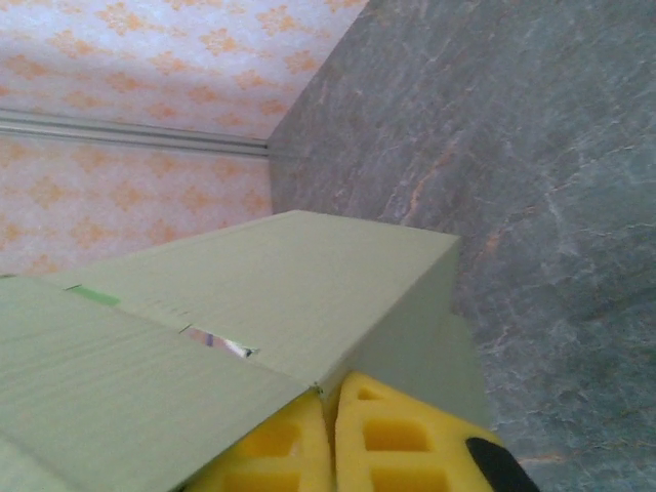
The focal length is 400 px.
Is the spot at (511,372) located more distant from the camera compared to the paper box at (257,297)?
Yes

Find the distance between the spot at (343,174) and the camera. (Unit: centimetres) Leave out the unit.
57.2

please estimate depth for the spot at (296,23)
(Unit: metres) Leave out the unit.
0.541

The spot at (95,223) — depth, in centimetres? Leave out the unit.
71.7

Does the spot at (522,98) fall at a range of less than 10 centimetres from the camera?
No

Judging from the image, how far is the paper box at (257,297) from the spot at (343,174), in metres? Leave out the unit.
0.473

